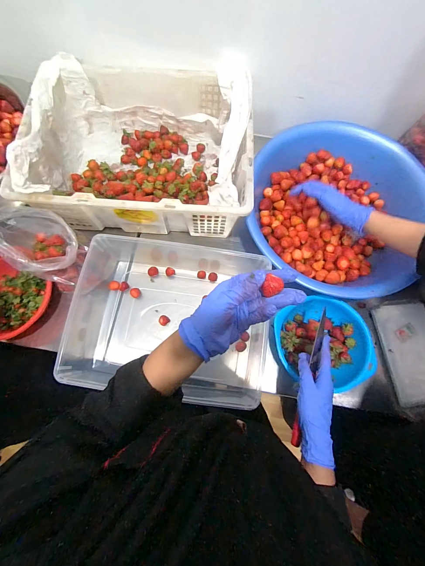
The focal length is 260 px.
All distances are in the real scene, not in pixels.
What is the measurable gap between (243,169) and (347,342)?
413 mm

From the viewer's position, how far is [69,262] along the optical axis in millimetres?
479

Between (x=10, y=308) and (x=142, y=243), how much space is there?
1.012 ft

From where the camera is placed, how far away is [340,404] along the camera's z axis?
21.63 inches

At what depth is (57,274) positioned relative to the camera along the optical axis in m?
0.51

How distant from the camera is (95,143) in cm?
70.3

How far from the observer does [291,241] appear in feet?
1.84

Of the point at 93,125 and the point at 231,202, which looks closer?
the point at 231,202

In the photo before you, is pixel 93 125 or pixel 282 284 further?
pixel 93 125

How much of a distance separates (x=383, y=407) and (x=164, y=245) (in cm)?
60.8

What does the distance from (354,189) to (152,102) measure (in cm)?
54.2

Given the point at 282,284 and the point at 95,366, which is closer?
the point at 282,284

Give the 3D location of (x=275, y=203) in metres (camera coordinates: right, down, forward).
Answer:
(0.149, -0.187, 0.611)

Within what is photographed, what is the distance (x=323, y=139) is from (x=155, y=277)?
512 mm

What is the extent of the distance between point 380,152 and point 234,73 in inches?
14.52

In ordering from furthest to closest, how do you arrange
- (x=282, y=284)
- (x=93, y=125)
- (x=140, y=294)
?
1. (x=93, y=125)
2. (x=140, y=294)
3. (x=282, y=284)

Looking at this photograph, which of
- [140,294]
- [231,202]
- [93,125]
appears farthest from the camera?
[93,125]

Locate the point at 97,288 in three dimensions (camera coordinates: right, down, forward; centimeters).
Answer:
(-25.8, 1.2, 58.6)

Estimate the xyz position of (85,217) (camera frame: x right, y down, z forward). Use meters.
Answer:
(-0.277, -0.143, 0.568)

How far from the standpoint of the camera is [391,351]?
0.57 m

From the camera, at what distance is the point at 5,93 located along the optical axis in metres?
0.63

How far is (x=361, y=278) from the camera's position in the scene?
0.57 m

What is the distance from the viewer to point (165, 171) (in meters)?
0.65
